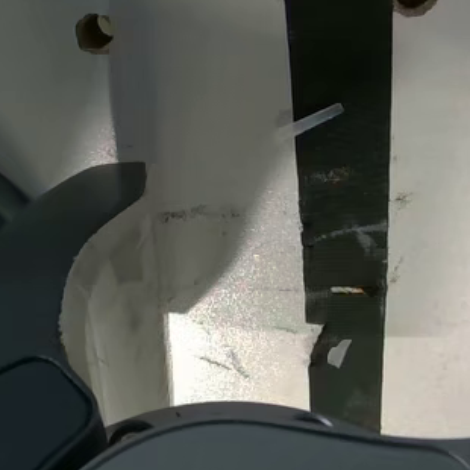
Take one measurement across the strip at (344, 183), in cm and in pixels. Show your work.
Real span ≈ 2.1 cm
Opposite edges: (297, 182), (388, 184)
Span in the image = √((388 - 297)² + (184 - 182)²) = 91 px
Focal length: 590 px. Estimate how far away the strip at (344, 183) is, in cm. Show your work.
Distance = focal length · real span / span in the image = 590 · 2.1 / 91 = 13.6 cm
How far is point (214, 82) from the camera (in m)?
0.133
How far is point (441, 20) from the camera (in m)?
0.116
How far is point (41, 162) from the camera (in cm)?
15.4
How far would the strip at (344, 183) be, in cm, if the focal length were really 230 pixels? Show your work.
Distance = focal length · real span / span in the image = 230 · 2.1 / 91 = 5.3 cm
